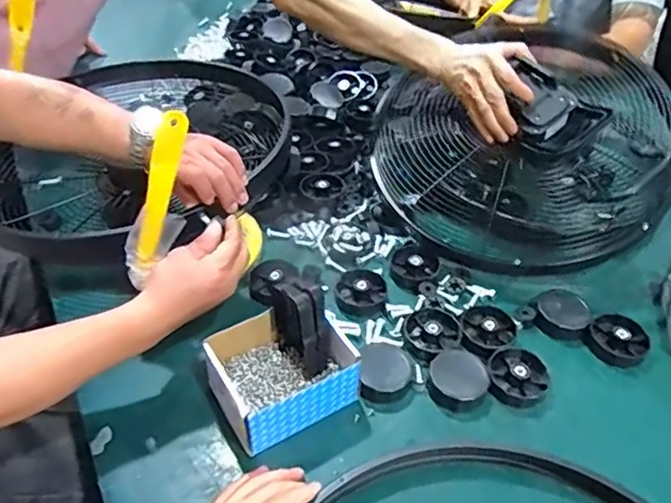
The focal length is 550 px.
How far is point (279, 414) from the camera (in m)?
0.548
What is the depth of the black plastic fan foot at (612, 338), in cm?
66.3
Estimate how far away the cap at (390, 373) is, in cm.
61.4
